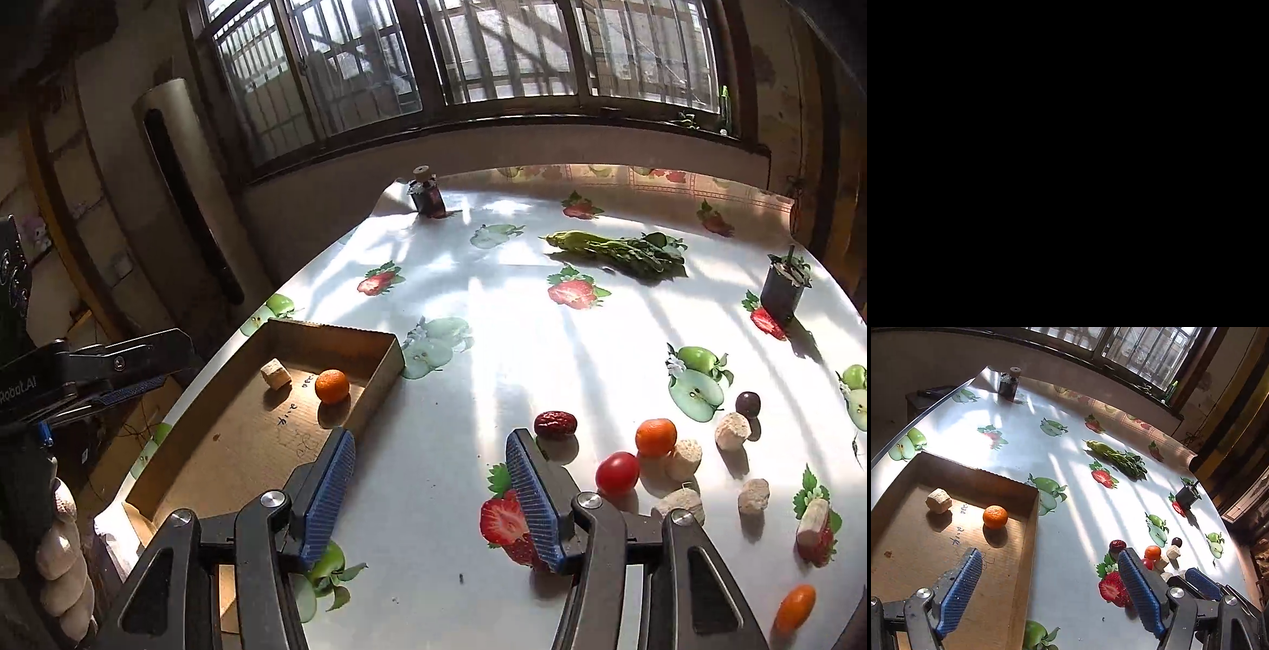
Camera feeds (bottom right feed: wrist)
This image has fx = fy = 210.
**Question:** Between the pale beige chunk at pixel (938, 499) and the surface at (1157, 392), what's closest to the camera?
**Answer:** The pale beige chunk at pixel (938, 499).

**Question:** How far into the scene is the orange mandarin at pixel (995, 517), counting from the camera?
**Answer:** 25.1 centimeters.

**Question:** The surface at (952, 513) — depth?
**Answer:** 25.0 centimeters.

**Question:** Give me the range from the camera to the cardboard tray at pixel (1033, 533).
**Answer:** 25.5 centimeters.

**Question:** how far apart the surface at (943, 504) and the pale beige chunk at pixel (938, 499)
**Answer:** 0.9 centimeters.

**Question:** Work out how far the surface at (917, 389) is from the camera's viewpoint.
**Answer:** 105.8 centimeters.

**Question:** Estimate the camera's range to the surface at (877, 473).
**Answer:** 20.5 centimeters.

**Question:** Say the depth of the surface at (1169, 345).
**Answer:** 107.5 centimeters.

